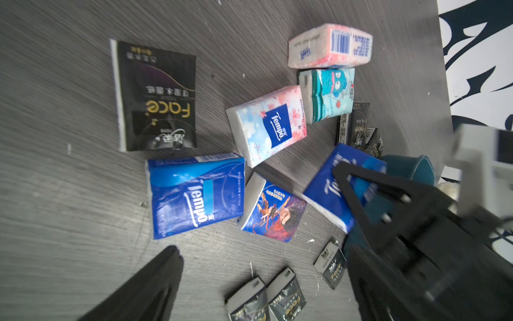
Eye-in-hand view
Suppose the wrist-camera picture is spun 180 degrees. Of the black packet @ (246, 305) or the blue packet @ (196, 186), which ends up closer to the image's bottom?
the blue packet

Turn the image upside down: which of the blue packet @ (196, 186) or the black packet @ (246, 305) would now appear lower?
the blue packet

